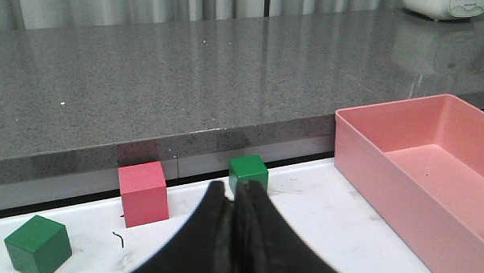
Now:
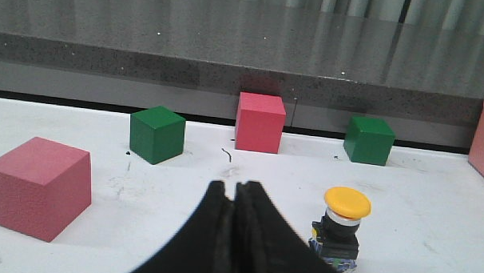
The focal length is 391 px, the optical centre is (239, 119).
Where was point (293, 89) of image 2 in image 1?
[170, 149]
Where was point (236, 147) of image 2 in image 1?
[127, 225]
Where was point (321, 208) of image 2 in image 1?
hidden
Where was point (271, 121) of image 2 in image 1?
[154, 195]
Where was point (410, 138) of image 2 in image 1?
[285, 158]
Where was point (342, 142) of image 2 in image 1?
[227, 180]
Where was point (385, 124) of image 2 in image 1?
[259, 160]
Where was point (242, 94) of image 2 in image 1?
[120, 170]
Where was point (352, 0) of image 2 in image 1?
[217, 3]
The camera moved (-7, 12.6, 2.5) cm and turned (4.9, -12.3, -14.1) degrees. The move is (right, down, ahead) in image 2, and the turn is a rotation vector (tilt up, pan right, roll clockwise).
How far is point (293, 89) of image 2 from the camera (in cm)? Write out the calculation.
Same point in image 1: (170, 149)
Lens distortion: small
Without the rotation = (170, 149) rotated by (-4.9, 12.3, 14.1) degrees = (244, 175)
Shift in y = 175 - 89 = 86 px
Pixels from centre = 175 - 119 = 56 px
Depth = (focal length * move down - pixels from centre * move ahead) / shift = (391 * 12.6 - 56 * 2.5) / 86 = (4926.6 - 140) / 86 = 4786.6 / 86 = 55.7 cm
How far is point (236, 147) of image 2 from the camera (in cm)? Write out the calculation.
Same point in image 1: (127, 225)
Lens distortion: small
Without the rotation = (127, 225) rotated by (-4.9, 12.3, 14.1) degrees = (186, 236)
Shift in y = 236 - 147 = 89 px
Pixels from centre = 236 - 119 = 117 px
Depth = (focal length * move down - pixels from centre * move ahead) / shift = (391 * 12.6 - 117 * 2.5) / 89 = (4926.6 - 292.5) / 89 = 4634.1 / 89 = 52.1 cm
